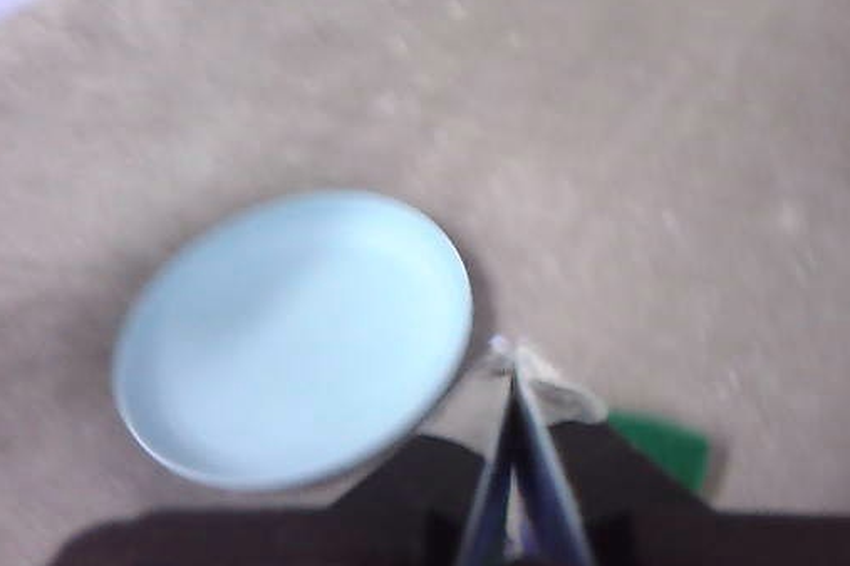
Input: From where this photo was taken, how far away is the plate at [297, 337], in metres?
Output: That's 0.46 m.
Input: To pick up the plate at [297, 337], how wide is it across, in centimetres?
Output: Looks like 20 cm.
